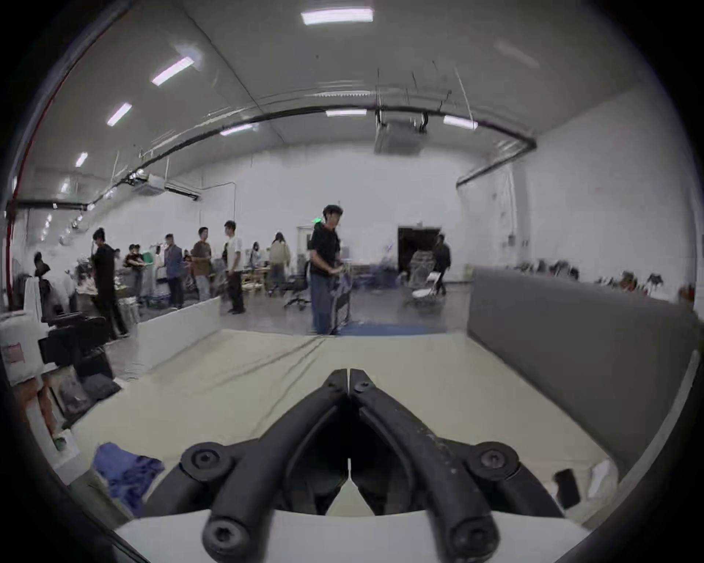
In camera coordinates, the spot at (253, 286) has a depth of 4.33 meters.
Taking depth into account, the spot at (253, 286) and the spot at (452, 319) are 4.12 meters apart.
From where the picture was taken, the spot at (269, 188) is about 6.84 meters away.
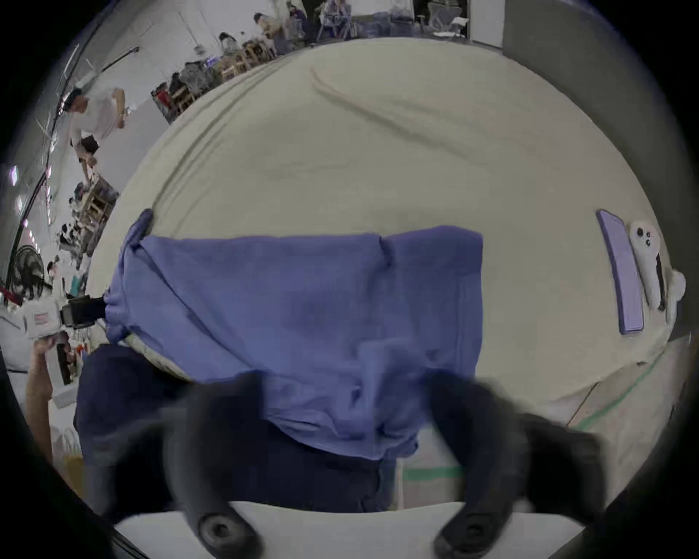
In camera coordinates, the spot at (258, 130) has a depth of 0.27 meters.
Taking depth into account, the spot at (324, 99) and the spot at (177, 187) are 0.33 meters apart.
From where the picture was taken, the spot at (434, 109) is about 0.21 meters away.
